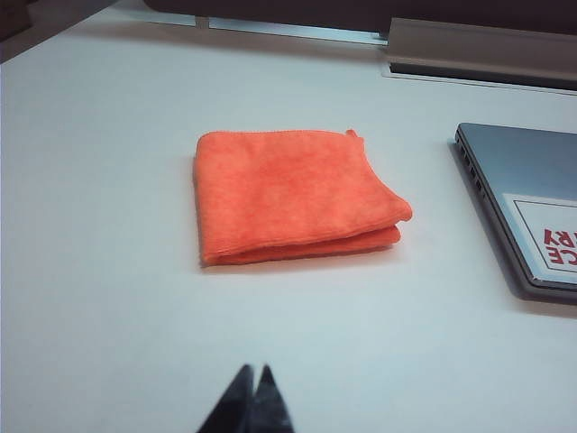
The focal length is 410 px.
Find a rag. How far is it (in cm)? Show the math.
Position in the image: (293, 193)
Edge pixels: (194, 201), (385, 184)
Apparent span = sqrt((385 - 194)^2 + (201 - 184)^2) = 192 px
Physical span ≈ 15.2 cm
Distance from the camera = focal length * physical span / apparent span = 410 * 15.2 / 192 = 32.5 cm
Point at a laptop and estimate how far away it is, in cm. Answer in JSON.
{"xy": [527, 193], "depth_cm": 33.8}
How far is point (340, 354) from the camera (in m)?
0.23
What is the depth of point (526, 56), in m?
0.66
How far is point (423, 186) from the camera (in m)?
0.38
